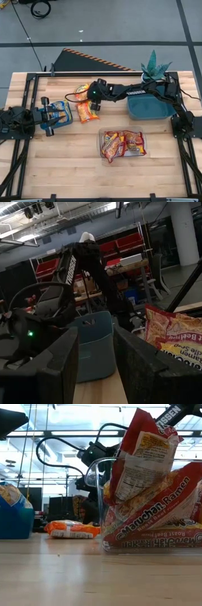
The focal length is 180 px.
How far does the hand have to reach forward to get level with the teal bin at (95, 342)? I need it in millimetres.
303 millimeters
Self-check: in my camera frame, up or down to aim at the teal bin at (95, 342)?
down
